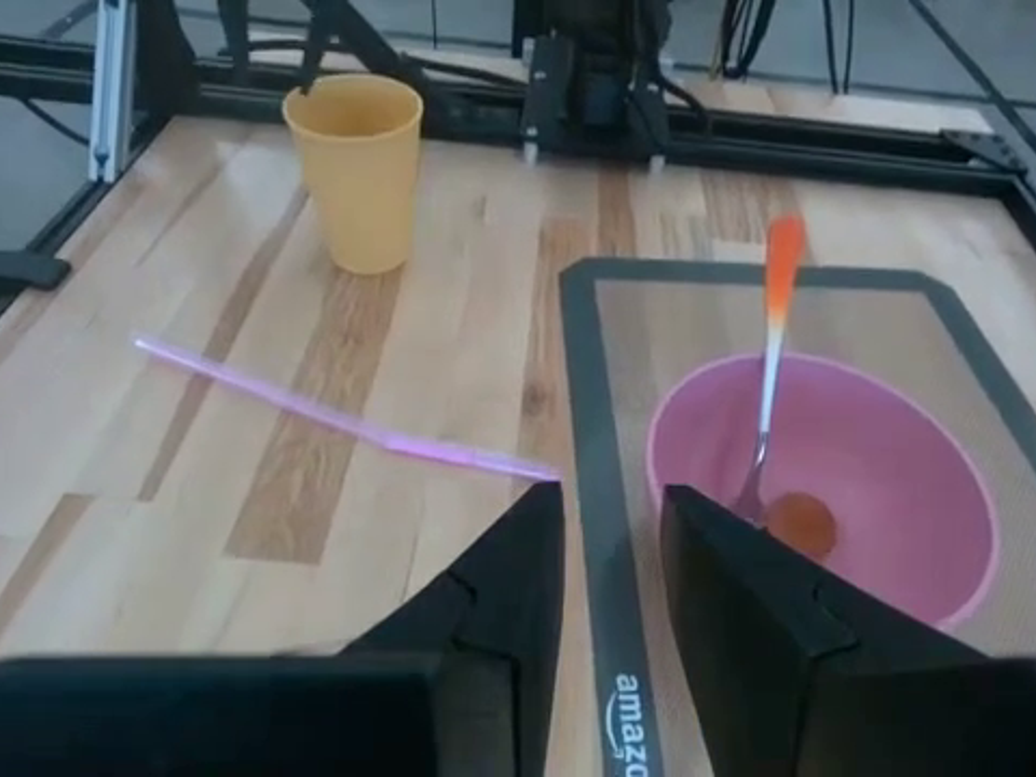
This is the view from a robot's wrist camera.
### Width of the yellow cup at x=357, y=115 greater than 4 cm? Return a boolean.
true

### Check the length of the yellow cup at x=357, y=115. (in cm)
approx. 12.2 cm

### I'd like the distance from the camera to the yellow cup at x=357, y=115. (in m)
approx. 0.443 m

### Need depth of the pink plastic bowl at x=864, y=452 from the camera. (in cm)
approx. 35.1 cm

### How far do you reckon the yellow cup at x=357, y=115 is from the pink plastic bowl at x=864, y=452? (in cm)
approx. 36.1 cm

